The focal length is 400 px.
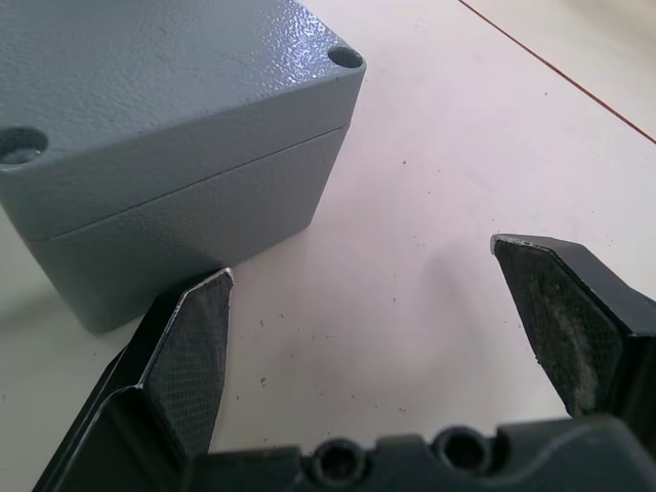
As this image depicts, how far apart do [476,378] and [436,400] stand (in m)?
0.014

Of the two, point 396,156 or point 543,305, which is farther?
point 396,156

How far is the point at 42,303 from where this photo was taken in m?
0.093

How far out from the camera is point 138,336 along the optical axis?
0.232 feet

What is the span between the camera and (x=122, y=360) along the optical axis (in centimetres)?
6.6

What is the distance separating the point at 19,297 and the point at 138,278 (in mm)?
37

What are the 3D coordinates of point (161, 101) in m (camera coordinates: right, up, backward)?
(-0.025, 0.022, -0.062)

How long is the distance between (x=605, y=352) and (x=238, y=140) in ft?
0.228

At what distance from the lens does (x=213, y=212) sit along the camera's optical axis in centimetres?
7.8

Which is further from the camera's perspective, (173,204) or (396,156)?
(396,156)

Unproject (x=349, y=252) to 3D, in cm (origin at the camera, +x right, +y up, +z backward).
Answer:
(0.7, -0.2, -12.0)

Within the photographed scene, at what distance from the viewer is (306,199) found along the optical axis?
0.103 m

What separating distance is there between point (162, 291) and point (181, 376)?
0.96 inches

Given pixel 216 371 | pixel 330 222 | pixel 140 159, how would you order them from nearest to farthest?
pixel 140 159 < pixel 216 371 < pixel 330 222

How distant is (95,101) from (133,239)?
0.074 ft

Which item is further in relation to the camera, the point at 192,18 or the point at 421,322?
the point at 421,322

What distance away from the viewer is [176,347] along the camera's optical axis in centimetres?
7.1

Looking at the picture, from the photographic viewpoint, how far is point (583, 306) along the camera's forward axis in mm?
68

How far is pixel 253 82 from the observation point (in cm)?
7.0

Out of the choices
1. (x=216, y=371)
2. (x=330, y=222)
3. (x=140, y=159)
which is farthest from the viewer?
(x=330, y=222)

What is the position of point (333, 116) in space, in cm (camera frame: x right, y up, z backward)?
(0.2, 2.6, -8.3)

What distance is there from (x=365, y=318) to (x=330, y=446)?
0.055 meters

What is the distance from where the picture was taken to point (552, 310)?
7.7cm
